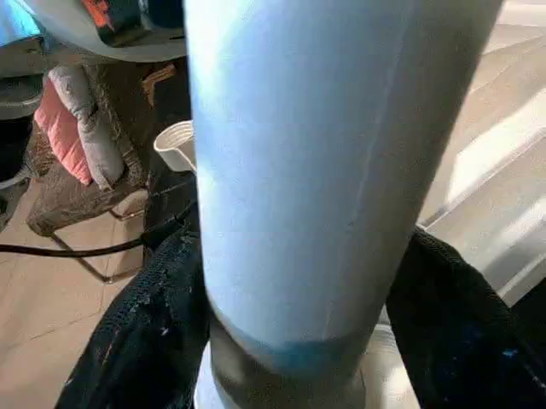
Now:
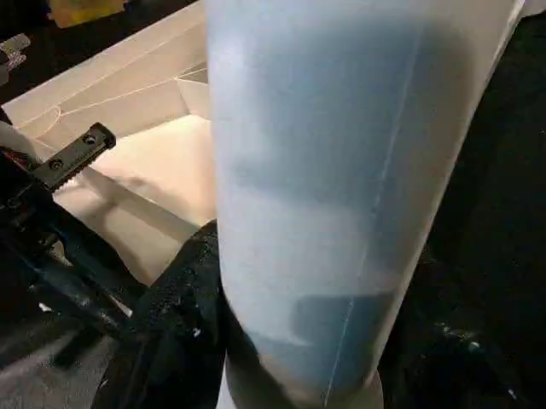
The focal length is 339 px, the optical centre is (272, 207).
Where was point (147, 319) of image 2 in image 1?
on the gripper
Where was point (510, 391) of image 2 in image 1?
on the gripper
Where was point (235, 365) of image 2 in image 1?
on the gripper
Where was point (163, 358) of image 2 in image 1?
on the gripper
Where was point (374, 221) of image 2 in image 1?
moved
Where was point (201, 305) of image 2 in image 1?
on the gripper
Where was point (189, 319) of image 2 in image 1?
on the gripper
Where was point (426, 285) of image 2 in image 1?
on the gripper
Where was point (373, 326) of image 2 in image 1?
on the gripper
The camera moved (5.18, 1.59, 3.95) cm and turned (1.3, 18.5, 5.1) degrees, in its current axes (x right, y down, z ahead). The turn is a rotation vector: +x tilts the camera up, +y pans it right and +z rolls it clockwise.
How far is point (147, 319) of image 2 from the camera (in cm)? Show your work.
In image 1: it moves with the camera, so can't triangulate
Depth ~ 6.3 cm
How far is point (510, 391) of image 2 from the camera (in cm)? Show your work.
In image 1: it moves with the camera, so can't triangulate
Depth ~ 5.4 cm
